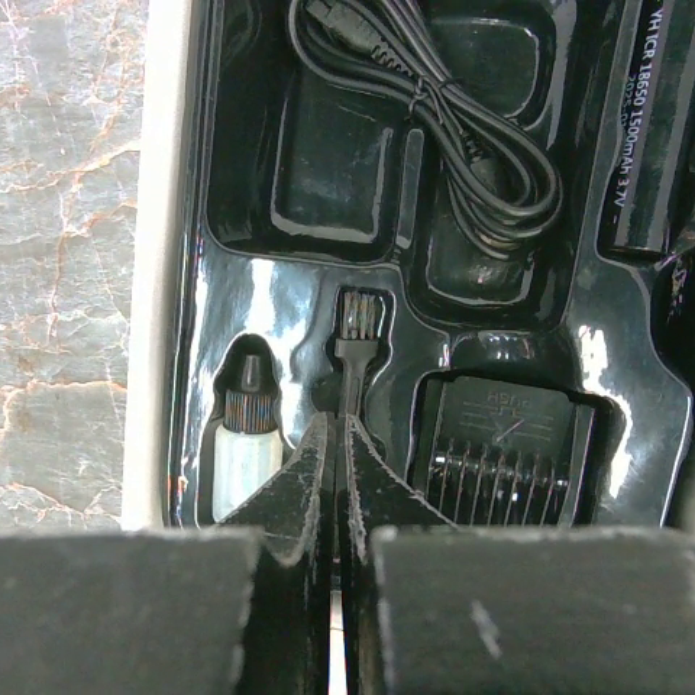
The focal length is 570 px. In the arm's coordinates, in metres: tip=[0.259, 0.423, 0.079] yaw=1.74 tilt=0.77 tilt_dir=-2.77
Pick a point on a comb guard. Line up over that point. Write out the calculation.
Comb guard: at (503, 456)
Going straight down, the gripper lands at: (371, 386)
Error right in the image ≈ 0.045 m
Error up in the image ≈ -0.012 m
Image right, in the arm's axes = (cos(yaw), sin(yaw)) = (cos(1.74), sin(1.74)) = (-0.168, 0.986)
Image up, in the arm's axes = (-sin(yaw), cos(yaw)) = (-0.986, -0.168)
Move = error right · image right + error up · image up = 0.045 · (-0.168, 0.986) + (-0.012) · (-0.986, -0.168) = (0.004, 0.046) m
New position = tip + move = (0.259, 0.423) + (0.004, 0.046) = (0.263, 0.469) m
Length of the move = √(0.004² + 0.046²) = 0.046 m
Lined up to begin with (within 0.02 m)? 0.046 ≥ 0.02, so no
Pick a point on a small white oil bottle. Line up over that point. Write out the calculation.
Small white oil bottle: at (248, 435)
Going straight down, the gripper lands at: (371, 386)
Error right in the image ≈ -0.028 m
Error up in the image ≈ -0.006 m
Image right, in the arm's axes = (cos(yaw), sin(yaw)) = (cos(1.74), sin(1.74)) = (-0.168, 0.986)
Image up, in the arm's axes = (-sin(yaw), cos(yaw)) = (-0.986, -0.168)
Move = error right · image right + error up · image up = -0.028 · (-0.168, 0.986) + (-0.006) · (-0.986, -0.168) = (0.011, -0.027) m
New position = tip + move = (0.259, 0.423) + (0.011, -0.027) = (0.270, 0.396) m
Length of the move = √(0.011² + (-0.027)²) = 0.029 m
Lined up to begin with (within 0.02 m)? 0.029 ≥ 0.02, so no
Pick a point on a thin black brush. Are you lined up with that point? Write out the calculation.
Thin black brush: at (354, 342)
Going straight down, the gripper lands at: (371, 386)
Error right in the image ≈ 0.003 m
Error up in the image ≈ 0.021 m
Image right, in the arm's axes = (cos(yaw), sin(yaw)) = (cos(1.74), sin(1.74)) = (-0.168, 0.986)
Image up, in the arm's axes = (-sin(yaw), cos(yaw)) = (-0.986, -0.168)
Move = error right · image right + error up · image up = 0.003 · (-0.168, 0.986) + 0.021 · (-0.986, -0.168) = (-0.021, -0.001) m
New position = tip + move = (0.259, 0.423) + (-0.021, -0.001) = (0.238, 0.422) m
Length of the move = √((-0.021)² + (-0.001)²) = 0.021 m
Lined up (within 0.02 m)? 0.021 ≥ 0.02, so no
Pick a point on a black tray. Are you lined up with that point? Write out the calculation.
Black tray: at (319, 161)
Going straight down, the gripper lands at: (371, 386)
Error right in the image ≈ -0.016 m
Error up in the image ≈ 0.079 m
Image right, in the arm's axes = (cos(yaw), sin(yaw)) = (cos(1.74), sin(1.74)) = (-0.168, 0.986)
Image up, in the arm's axes = (-sin(yaw), cos(yaw)) = (-0.986, -0.168)
Move = error right · image right + error up · image up = -0.016 · (-0.168, 0.986) + 0.079 · (-0.986, -0.168) = (-0.075, -0.029) m
New position = tip + move = (0.259, 0.423) + (-0.075, -0.029) = (0.184, 0.394) m
Length of the move = √((-0.075)² + (-0.029)²) = 0.080 m
Lined up (within 0.02 m)? 0.080 ≥ 0.02, so no
